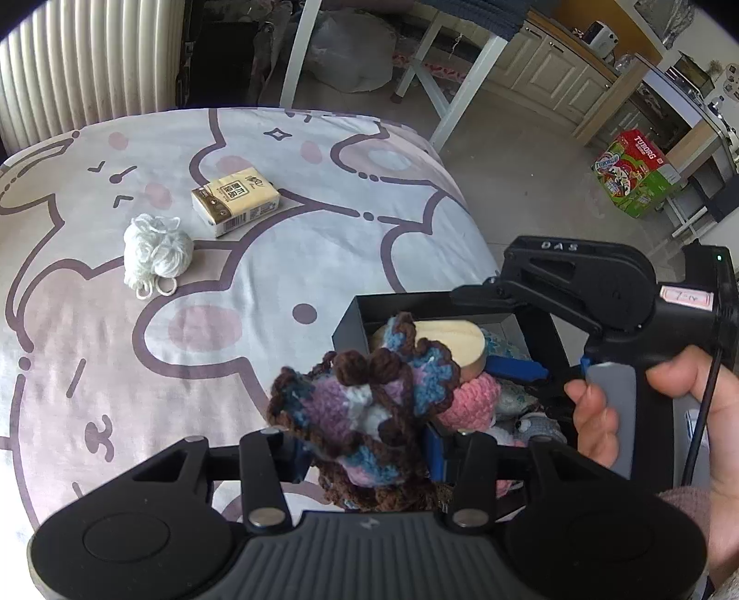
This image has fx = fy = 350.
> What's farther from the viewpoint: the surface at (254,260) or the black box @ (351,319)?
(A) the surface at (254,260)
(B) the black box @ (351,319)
A
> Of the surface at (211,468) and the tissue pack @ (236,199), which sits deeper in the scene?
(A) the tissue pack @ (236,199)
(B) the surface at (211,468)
A
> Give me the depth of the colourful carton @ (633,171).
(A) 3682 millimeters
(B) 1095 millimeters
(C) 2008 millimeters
B
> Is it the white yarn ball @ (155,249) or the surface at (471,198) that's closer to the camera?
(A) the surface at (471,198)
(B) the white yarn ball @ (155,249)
B
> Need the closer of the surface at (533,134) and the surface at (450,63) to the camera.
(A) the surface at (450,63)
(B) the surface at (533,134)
A
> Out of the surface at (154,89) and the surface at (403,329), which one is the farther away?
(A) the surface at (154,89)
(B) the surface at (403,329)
A
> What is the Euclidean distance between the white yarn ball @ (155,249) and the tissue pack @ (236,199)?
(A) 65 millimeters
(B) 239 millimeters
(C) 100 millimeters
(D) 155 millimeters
C
